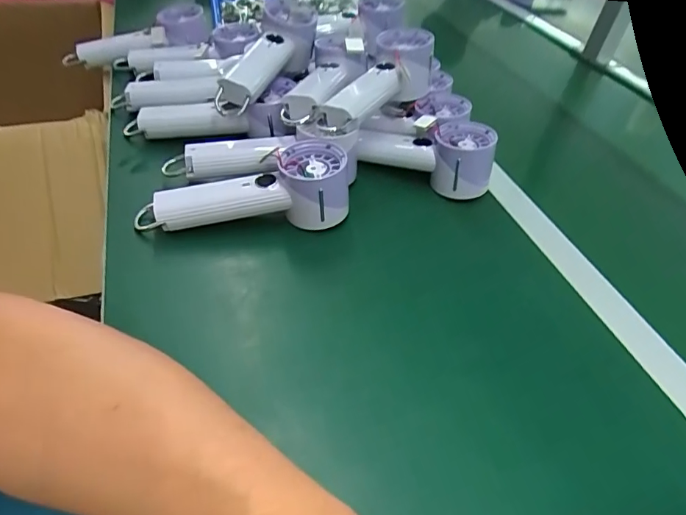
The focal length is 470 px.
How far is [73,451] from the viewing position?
0.23 m

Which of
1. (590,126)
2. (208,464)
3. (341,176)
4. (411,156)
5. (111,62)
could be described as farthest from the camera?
(590,126)

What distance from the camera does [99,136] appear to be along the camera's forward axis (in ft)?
1.88

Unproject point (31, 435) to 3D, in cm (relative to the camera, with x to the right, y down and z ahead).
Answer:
(-14.9, 8.5, 22.6)

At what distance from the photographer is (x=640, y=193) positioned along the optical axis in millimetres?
1032

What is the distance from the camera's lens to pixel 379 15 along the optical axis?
24.04 inches

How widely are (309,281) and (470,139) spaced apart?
23.1 centimetres

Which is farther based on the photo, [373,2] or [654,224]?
[654,224]

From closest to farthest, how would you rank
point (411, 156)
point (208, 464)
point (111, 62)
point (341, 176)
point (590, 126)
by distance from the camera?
point (208, 464)
point (341, 176)
point (411, 156)
point (111, 62)
point (590, 126)

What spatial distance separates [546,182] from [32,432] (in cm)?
110.5

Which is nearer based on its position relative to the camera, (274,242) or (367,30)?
(274,242)

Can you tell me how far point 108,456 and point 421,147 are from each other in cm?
39.6

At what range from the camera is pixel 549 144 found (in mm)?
1042

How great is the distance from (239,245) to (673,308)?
104.9 centimetres

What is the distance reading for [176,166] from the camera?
0.47 meters

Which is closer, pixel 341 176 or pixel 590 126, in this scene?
pixel 341 176

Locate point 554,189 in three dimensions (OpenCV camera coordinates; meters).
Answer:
(0.494, -0.159, 1.106)

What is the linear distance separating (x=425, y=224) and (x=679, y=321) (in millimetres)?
901

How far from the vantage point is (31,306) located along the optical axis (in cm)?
28.4

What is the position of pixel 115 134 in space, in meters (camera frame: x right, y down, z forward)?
(-0.258, -0.140, 0.537)

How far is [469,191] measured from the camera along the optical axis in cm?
49.7

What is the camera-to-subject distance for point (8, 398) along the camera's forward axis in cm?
23.7

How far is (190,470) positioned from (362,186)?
1.111 feet
